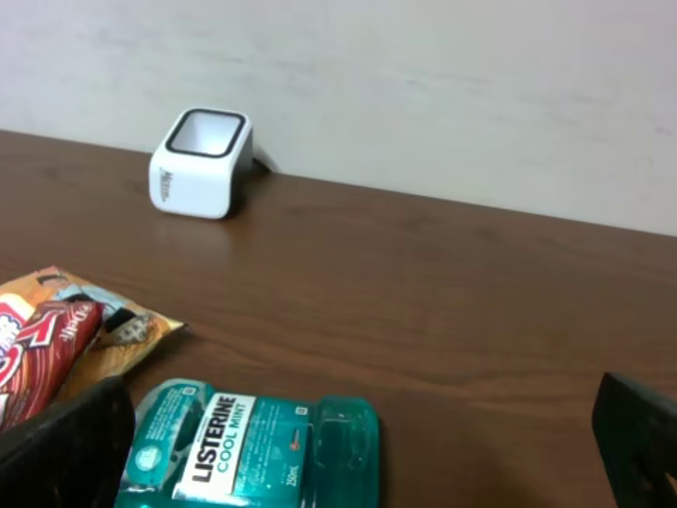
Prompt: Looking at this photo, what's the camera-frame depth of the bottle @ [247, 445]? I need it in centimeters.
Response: 22.6

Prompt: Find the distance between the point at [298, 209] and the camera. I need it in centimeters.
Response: 52.7

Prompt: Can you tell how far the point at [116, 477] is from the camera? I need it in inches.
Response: 3.5

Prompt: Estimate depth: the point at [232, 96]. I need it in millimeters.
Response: 574

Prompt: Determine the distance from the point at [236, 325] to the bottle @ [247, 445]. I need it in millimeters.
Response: 139

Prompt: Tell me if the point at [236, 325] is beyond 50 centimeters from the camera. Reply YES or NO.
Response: NO

